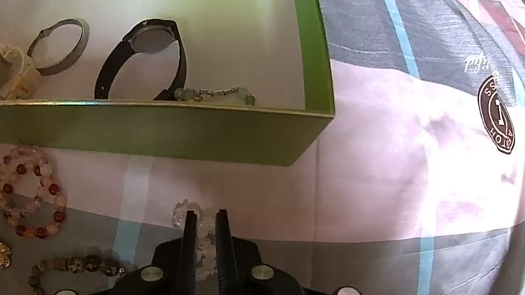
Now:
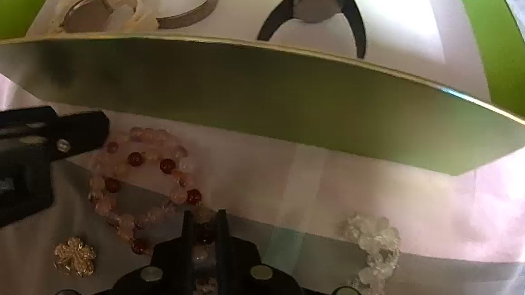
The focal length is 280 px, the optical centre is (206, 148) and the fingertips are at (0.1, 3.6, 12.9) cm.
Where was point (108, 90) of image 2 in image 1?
[5, 131]
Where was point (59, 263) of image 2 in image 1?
out of view
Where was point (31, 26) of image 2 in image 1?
out of view
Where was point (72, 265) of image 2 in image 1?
out of view
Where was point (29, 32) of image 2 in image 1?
out of view
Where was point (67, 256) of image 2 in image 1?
out of view
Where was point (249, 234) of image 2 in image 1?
[101, 227]
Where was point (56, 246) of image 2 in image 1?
out of view
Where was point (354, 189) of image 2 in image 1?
[176, 186]
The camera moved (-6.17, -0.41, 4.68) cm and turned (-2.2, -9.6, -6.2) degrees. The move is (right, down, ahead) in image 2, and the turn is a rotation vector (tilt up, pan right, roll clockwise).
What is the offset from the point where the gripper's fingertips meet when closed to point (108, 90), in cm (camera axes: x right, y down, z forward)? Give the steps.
In image 1: (5, 131)
Lens distortion: too large to triangulate
Depth ≈ 12.5 cm
Right of the camera ≈ -4.6 cm
Down from the camera ≈ -2.7 cm
Offset = (right, down, depth) − fingertips = (-4.6, -2.7, 12.5) − (0.1, 3.6, 12.9) = (-4.7, -6.3, -0.4) cm
Is that point where the fingertips would close? no
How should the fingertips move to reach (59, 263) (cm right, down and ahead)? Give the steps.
In image 1: out of view, so can't triangulate
Depth ≈ 12.6 cm
Right of the camera ≈ -7.9 cm
Down from the camera ≈ 6.2 cm
Offset = (right, down, depth) − fingertips = (-7.9, 6.2, 12.6) − (0.1, 3.6, 12.9) = (-8.0, 2.6, -0.3) cm
Is that point where the fingertips would close? no
